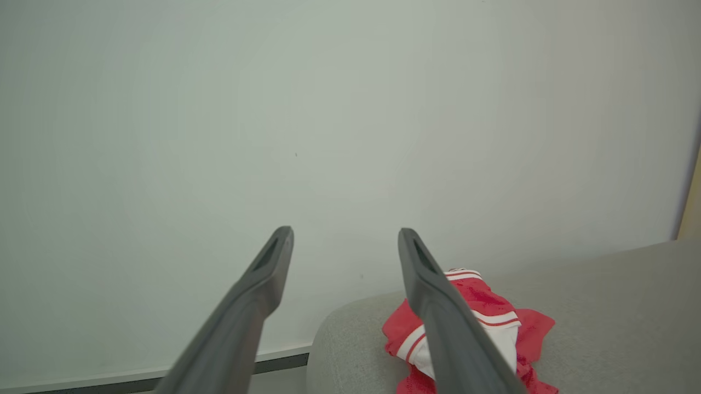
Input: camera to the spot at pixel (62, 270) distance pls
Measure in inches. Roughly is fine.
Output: 23 in
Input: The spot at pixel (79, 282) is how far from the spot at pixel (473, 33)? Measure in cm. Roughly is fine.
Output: 109 cm
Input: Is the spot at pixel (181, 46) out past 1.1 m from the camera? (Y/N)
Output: N
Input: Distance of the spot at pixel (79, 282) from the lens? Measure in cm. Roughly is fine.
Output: 60 cm
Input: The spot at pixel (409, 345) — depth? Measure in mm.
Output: 263 mm
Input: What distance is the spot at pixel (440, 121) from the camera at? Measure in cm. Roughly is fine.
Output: 66 cm
